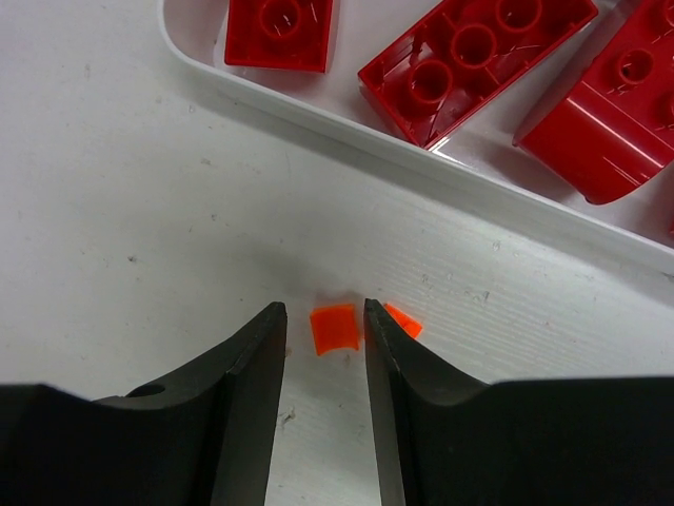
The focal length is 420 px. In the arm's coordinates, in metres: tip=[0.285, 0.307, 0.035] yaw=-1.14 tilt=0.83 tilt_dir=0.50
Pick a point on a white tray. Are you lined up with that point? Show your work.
White tray: at (442, 158)
Spot straight below the gripper: (326, 306)
Offset right in the picture ≈ 0.037 m
Offset up in the picture ≈ 0.047 m
Picture right, in the arm's axes = (cos(yaw), sin(yaw)) = (cos(-1.14), sin(-1.14)) = (0.418, -0.909)
Picture up, in the arm's axes = (-sin(yaw), cos(yaw)) = (0.909, 0.418)
Move = offset right × picture right + offset up × picture up = 0.037 × (0.418, -0.909) + 0.047 × (0.909, 0.418) = (0.058, -0.014) m
Goal = tip + move = (0.285, 0.307) + (0.058, -0.014) = (0.343, 0.293) m
Distance to move = √(0.058² + (-0.014)²) = 0.060 m
Lined up (within 0.02 m)? 0.060 ≥ 0.02, so no
